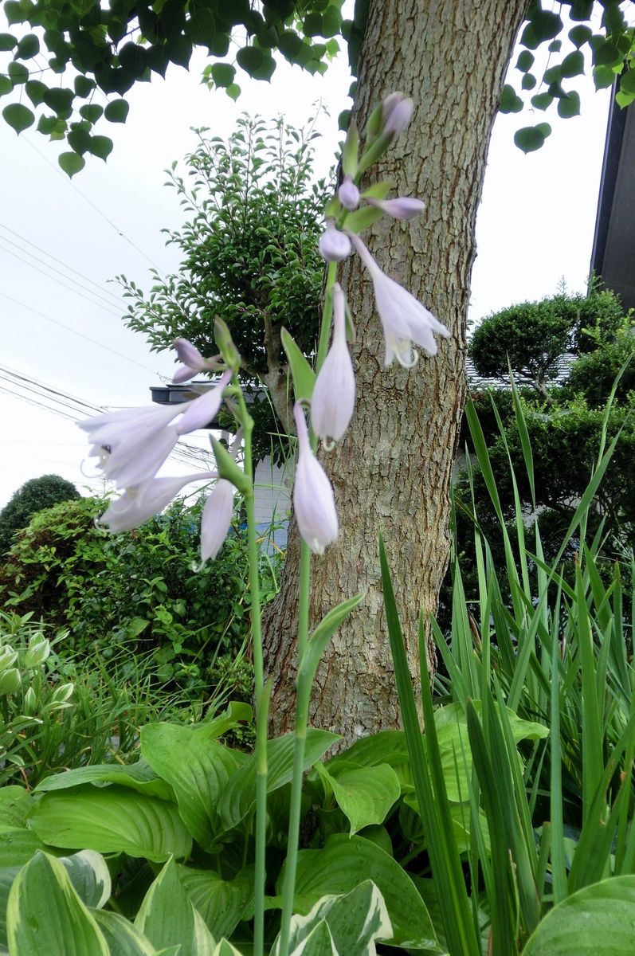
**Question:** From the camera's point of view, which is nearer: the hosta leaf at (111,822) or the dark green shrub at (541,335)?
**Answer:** the hosta leaf

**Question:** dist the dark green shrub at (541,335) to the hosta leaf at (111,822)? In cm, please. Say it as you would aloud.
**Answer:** three hundred seventeen centimetres

